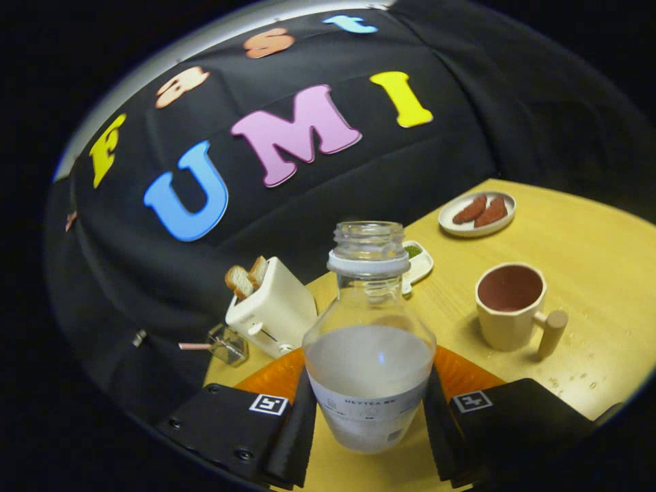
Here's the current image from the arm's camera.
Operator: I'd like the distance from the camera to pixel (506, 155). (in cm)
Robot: 67.3 cm from the camera.
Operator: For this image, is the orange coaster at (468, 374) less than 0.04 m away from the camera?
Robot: no
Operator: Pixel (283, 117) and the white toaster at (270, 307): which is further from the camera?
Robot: That's pixel (283, 117).
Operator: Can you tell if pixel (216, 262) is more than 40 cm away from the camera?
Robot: yes
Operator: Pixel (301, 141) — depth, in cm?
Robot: Maybe 62.9 cm.
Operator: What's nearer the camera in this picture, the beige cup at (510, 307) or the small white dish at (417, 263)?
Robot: The beige cup is closest.
